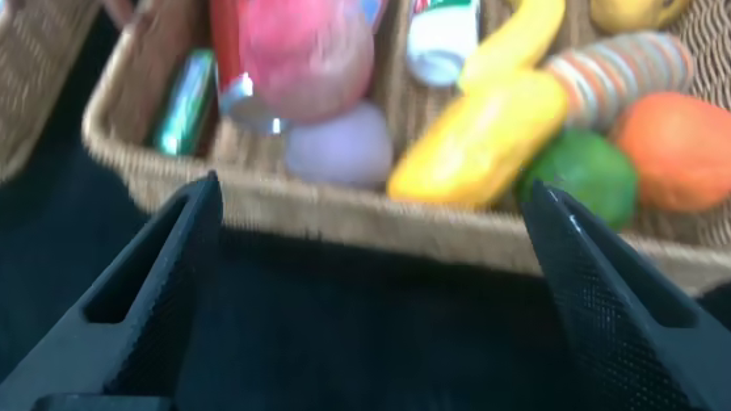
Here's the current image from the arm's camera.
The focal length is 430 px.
Where along the depth axis is the surface at 419,67, counting from the camera? Use mm. Format: JSON
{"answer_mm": 311}

The surface at 146,314 closer than the surface at 480,282? Format: JSON
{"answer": true}

How far away from the viewer does the surface at 427,61 sit? Use mm. Format: JSON
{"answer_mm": 305}

